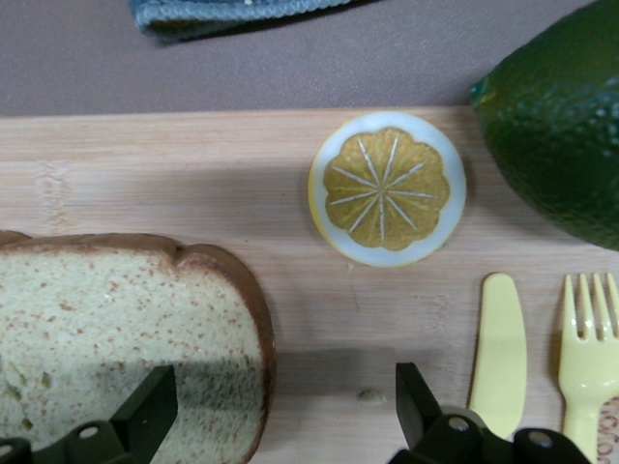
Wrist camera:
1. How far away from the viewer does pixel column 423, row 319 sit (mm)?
154 mm
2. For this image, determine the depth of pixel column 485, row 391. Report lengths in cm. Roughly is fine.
16 cm
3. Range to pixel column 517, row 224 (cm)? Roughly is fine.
14 cm
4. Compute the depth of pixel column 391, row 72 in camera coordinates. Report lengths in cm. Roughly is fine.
14 cm
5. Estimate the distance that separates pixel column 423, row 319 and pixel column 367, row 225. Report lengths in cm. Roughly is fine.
5 cm
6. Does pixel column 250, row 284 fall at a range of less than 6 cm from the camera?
nope
